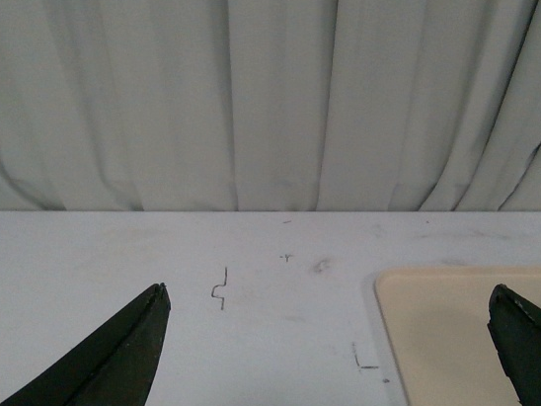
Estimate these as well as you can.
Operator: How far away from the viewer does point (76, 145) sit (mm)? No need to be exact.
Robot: 532mm
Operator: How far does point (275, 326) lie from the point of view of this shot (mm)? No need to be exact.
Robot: 414mm
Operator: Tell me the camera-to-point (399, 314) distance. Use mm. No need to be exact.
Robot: 424mm
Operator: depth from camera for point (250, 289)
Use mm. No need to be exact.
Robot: 464mm
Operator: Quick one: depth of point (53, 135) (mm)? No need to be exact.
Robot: 522mm
